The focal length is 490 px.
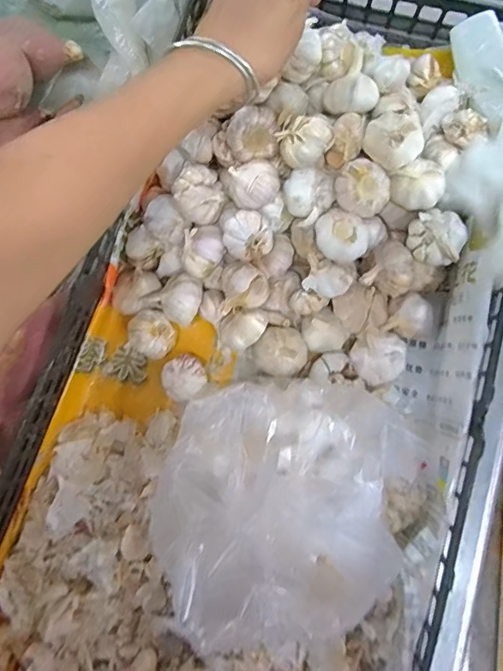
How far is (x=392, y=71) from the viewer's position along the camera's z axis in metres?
0.43

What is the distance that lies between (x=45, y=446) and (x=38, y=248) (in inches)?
11.21

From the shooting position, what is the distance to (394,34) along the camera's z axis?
527 mm

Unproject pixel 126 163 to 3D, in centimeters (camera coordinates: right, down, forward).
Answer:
(-7.4, -10.2, 27.8)

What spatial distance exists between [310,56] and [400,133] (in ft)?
0.35

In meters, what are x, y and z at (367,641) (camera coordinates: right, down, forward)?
(0.098, 0.258, 0.457)

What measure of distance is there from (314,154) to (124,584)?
44.0cm

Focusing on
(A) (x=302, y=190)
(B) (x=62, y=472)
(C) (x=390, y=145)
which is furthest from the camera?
(B) (x=62, y=472)

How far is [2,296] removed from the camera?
0.824 feet

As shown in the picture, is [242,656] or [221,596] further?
[242,656]

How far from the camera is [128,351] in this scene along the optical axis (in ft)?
1.77

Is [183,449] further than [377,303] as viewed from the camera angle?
No

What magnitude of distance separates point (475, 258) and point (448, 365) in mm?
98

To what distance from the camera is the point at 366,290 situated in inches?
18.64

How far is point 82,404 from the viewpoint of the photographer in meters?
0.53

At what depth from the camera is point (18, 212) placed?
0.24 meters

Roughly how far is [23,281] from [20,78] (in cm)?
38.9

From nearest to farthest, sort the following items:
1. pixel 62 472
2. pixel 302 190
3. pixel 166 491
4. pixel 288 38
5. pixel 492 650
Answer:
pixel 288 38 < pixel 166 491 < pixel 302 190 < pixel 62 472 < pixel 492 650

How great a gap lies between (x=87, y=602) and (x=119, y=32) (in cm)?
57.9

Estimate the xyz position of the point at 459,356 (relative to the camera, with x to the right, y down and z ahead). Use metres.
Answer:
(0.181, 0.017, 0.439)

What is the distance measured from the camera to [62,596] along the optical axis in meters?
0.48

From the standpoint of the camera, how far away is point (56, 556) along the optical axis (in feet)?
1.62

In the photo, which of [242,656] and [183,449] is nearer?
[183,449]
